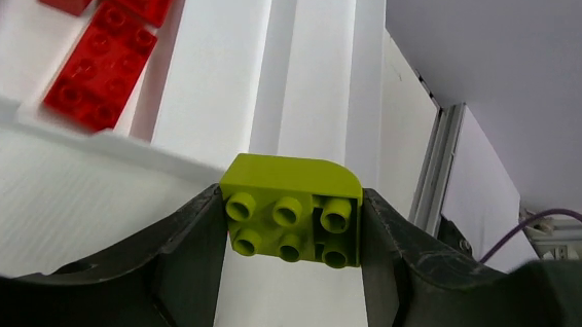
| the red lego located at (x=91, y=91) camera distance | 189 millimetres. |
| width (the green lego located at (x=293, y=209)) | 44 millimetres. |
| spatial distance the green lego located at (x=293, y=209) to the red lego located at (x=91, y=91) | 125 millimetres. |
